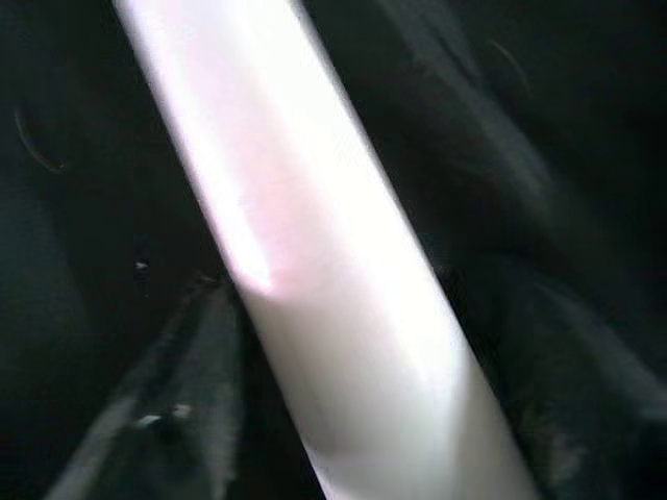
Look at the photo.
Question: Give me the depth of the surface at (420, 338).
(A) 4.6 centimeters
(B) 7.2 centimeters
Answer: B

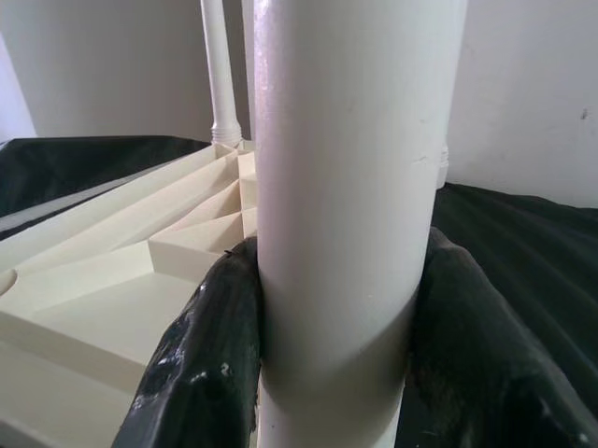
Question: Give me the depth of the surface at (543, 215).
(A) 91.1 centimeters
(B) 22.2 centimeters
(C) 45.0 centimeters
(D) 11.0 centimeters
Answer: C

